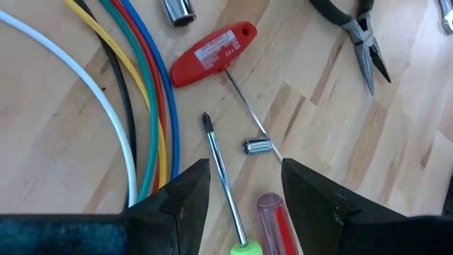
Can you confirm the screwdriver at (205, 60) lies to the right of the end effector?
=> no
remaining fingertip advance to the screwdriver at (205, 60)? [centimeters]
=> 7.1 cm.
